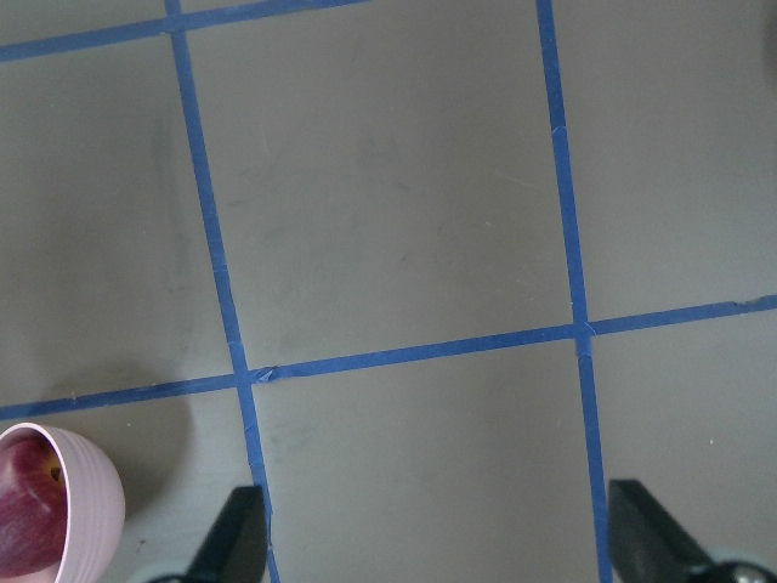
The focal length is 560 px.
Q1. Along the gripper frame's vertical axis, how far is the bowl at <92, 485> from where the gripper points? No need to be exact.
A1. 0.08 m down.

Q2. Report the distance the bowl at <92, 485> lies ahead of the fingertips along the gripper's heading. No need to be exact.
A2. 0.18 m.

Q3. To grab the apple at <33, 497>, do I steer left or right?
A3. Left.

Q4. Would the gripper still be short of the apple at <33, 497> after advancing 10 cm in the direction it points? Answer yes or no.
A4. Yes.

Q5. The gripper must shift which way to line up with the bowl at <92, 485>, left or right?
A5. Left.

